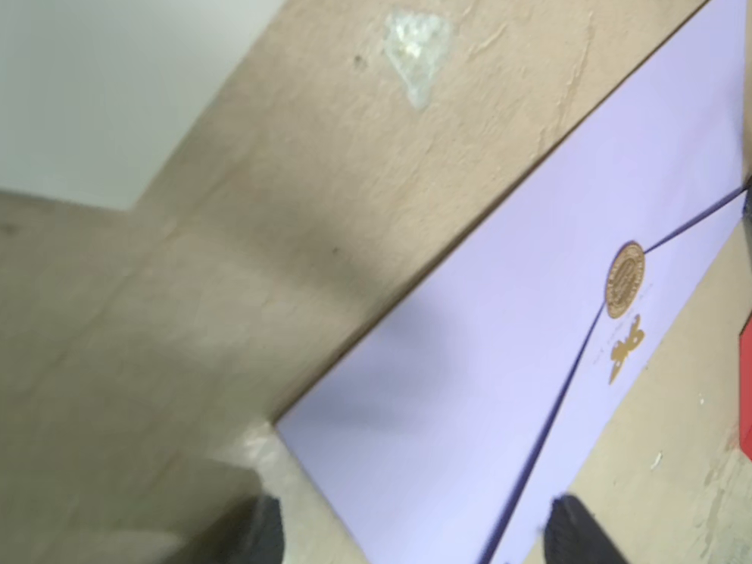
If I widen the canvas only on the side where the round gold seal @ [627, 272] lies relative to the gripper, do I extend the left or right edge?
Right.

Does nudging the lilac envelope @ [445, 430] toward the left edge of the picture mean closing in on the round gold seal @ [627, 272] sideways?
No.

